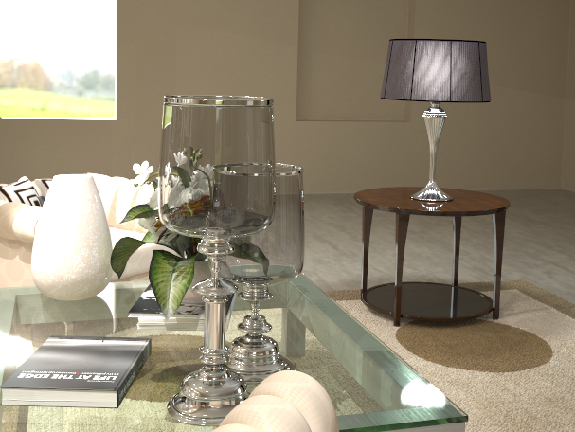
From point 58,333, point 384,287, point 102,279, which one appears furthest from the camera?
point 58,333

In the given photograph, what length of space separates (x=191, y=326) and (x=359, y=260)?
7.74 ft

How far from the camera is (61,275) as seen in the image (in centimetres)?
261

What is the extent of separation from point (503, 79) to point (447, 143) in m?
0.78

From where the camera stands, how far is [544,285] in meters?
4.21

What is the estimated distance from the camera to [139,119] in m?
6.55

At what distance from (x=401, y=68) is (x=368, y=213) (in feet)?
2.30

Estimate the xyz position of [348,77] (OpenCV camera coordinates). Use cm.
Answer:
(52, -118, 708)

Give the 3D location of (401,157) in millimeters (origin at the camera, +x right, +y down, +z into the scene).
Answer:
(980, -501, 7186)

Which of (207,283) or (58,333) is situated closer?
(207,283)

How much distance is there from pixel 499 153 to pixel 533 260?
2.83 m

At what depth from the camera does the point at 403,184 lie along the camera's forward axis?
7.23 meters

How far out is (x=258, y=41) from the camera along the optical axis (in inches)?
263

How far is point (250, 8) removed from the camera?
661 centimetres

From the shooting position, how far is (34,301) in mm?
7064

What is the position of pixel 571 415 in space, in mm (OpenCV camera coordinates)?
(876, 612, 2614)

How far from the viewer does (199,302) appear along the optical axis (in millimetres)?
2517

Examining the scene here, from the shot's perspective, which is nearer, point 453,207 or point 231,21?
point 453,207

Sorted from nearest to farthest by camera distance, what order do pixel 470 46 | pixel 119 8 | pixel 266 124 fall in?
pixel 266 124, pixel 470 46, pixel 119 8

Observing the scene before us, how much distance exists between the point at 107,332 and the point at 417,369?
4.39m

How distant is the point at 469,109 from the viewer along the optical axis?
23.9ft

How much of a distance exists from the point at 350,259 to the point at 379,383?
1.22 meters
